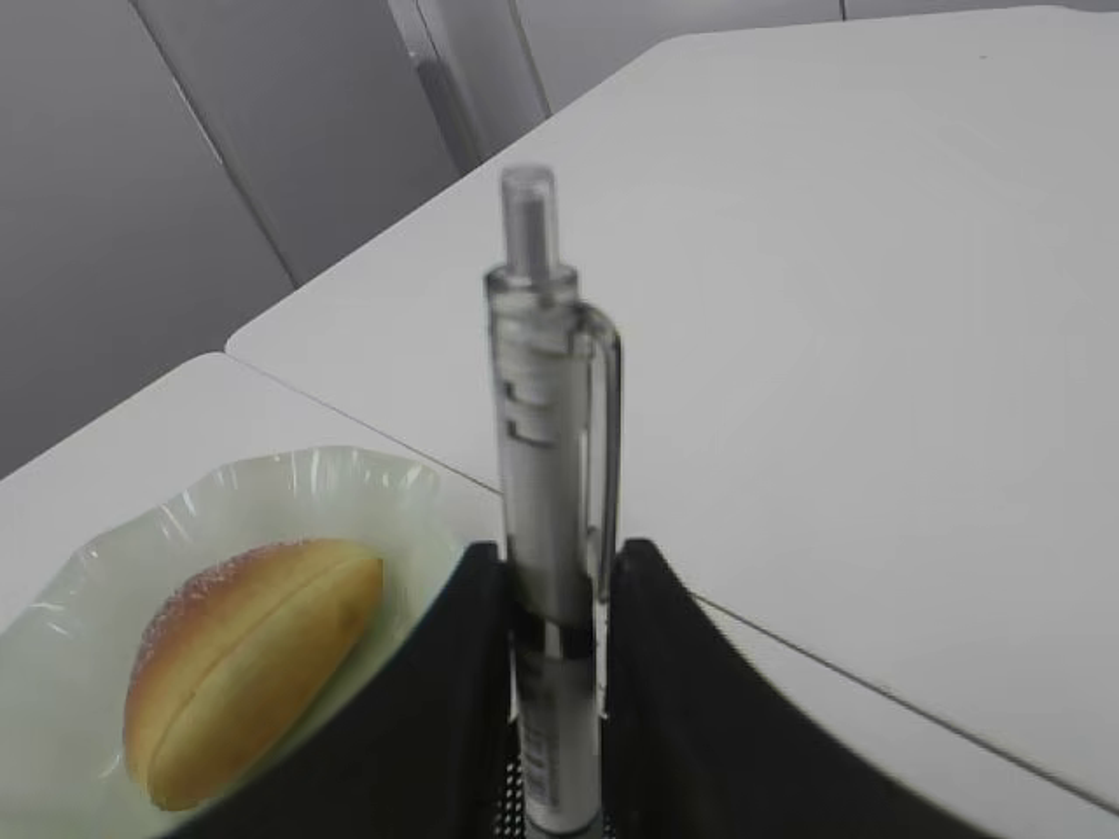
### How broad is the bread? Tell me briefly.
My estimate is 0.070 m.

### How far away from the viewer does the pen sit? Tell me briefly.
Around 0.102 m.

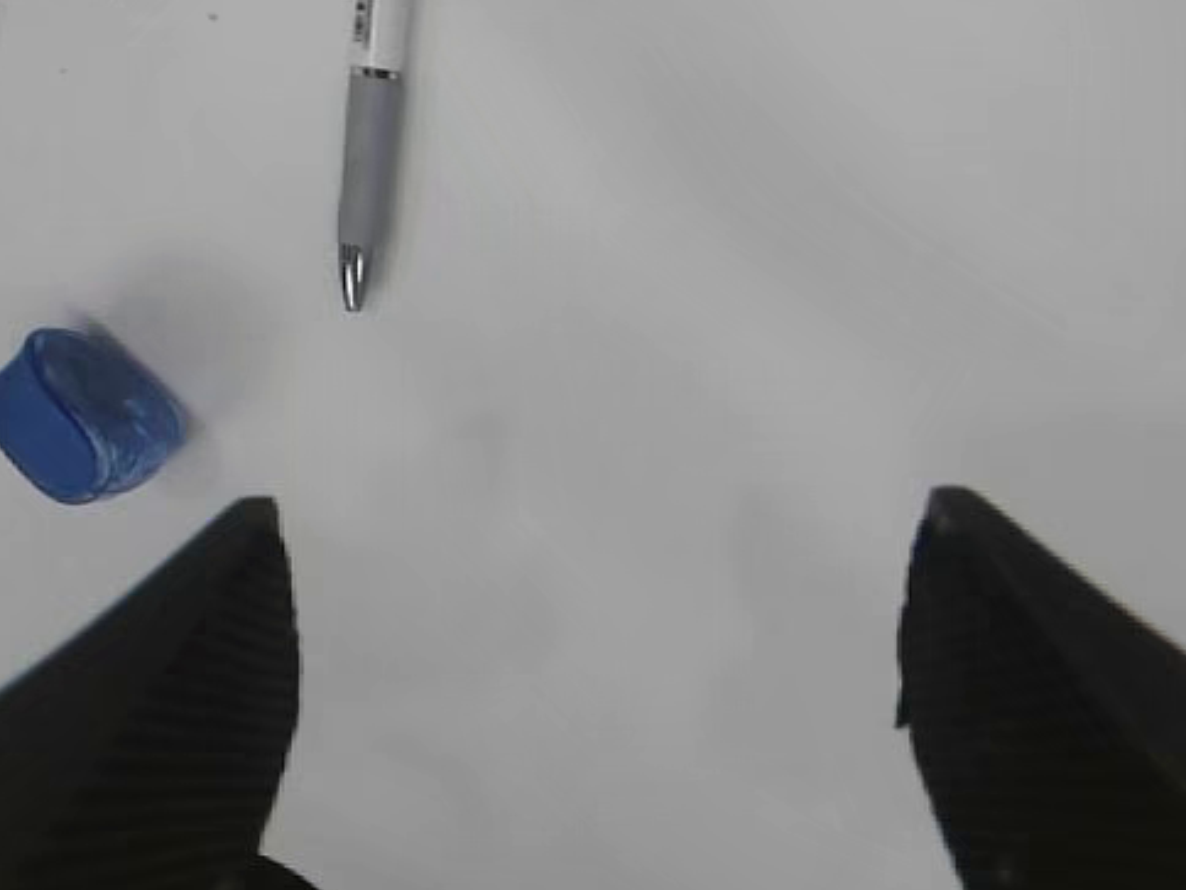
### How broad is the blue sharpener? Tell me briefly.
My estimate is 0.039 m.

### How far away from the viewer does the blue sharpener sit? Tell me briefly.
Around 0.257 m.

